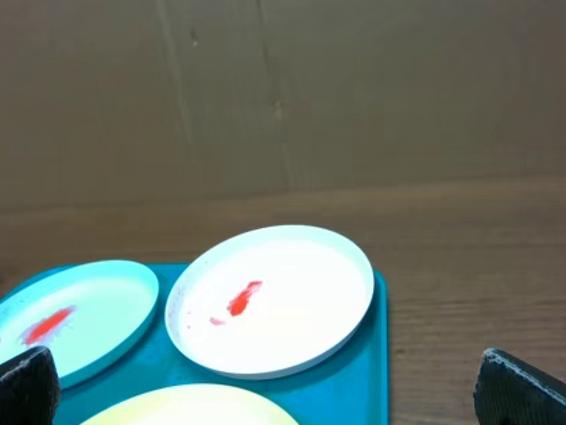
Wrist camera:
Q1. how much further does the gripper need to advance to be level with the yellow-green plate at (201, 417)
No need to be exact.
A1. 14 centimetres.

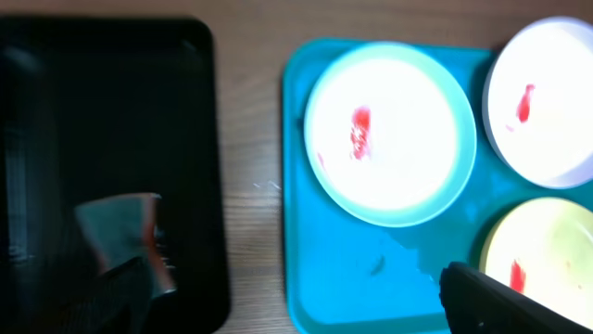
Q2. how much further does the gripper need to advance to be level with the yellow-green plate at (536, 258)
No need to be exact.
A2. 19 centimetres.

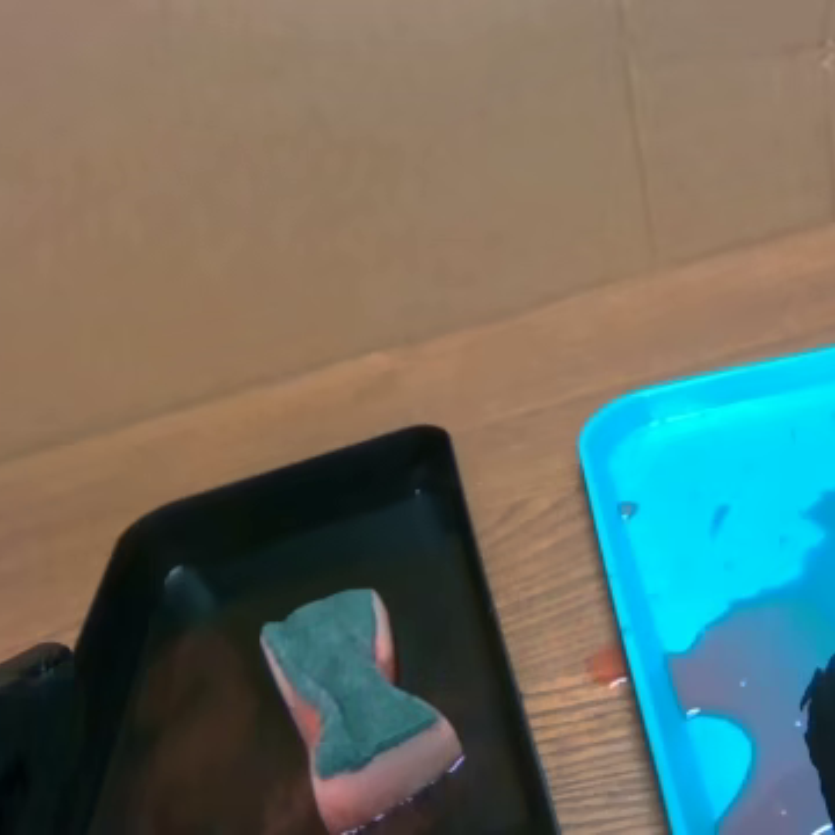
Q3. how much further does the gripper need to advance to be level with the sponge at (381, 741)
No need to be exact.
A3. 12 centimetres.

